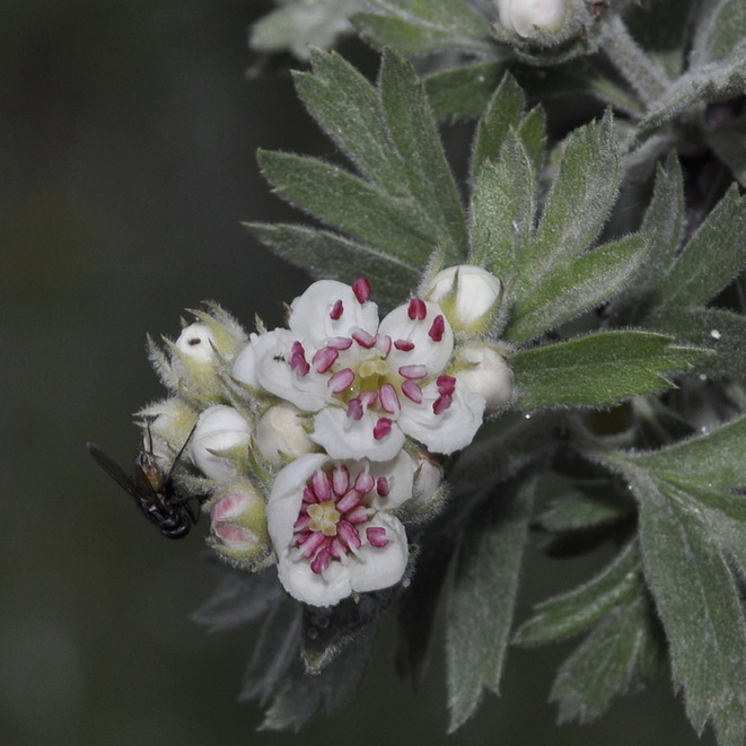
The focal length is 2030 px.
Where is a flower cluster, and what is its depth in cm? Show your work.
Location: (333, 426)
Opposite edges: (211, 508), (499, 307)
Span in pixels = sqrt((499 - 211)**2 + (508 - 307)**2) = 351 px
Actual span ~ 2.1 cm
Distance = focal length * actual span / span in pixels = 2030 * 2.1 / 351 = 12.1 cm
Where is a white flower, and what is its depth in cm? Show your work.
Location: (366, 371)
Opposite edges: (259, 335), (481, 418)
Span in pixels = sqrt((481 - 259)**2 + (418 - 335)**2) = 237 px
Actual span ~ 1.4 cm
Distance = focal length * actual span / span in pixels = 2030 * 1.4 / 237 = 12.0 cm
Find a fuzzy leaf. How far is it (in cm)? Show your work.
Location: (485, 596)
Opposite edges: (453, 730), (509, 485)
Span in pixels = sqrt((509 - 453)**2 + (730 - 485)**2) = 251 px
Actual span ~ 1.7 cm
Distance = focal length * actual span / span in pixels = 2030 * 1.7 / 251 = 13.7 cm
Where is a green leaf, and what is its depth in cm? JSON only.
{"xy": [699, 616], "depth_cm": 13.0}
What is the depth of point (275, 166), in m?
0.134
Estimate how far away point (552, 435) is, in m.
0.141
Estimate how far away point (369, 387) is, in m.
0.121
